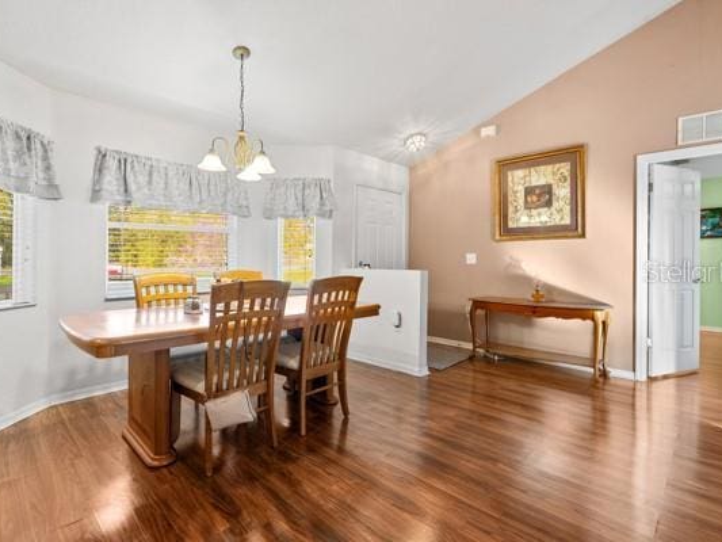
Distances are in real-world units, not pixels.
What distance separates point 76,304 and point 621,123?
16.8ft

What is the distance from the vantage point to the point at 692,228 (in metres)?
3.68

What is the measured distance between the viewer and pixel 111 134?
3193 mm

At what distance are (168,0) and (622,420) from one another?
4014mm

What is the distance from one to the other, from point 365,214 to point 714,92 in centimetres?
347

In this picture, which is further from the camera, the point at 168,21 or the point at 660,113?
the point at 660,113

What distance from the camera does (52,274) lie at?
2931mm

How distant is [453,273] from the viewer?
16.1 ft

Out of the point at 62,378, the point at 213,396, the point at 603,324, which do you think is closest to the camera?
the point at 213,396

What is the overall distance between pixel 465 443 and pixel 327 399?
43.8 inches

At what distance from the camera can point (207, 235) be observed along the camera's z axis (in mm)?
3901

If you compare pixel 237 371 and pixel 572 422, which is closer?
pixel 237 371

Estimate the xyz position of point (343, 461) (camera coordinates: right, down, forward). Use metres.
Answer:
(-0.10, 1.05, 2.11)

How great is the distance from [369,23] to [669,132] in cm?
285

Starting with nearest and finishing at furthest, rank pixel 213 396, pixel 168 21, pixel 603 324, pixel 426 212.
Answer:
pixel 213 396
pixel 168 21
pixel 603 324
pixel 426 212

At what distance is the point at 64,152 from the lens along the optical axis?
9.69 feet

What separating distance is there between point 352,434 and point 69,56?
3.10 m

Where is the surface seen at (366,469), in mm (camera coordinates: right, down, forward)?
(30, 1057, 2025)

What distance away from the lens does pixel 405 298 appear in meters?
3.87

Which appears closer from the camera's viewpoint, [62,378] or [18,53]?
[18,53]

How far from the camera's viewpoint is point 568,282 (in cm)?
401

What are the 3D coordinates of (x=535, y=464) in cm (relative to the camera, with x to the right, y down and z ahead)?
(96, 105, 206)

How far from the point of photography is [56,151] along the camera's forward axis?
291 centimetres
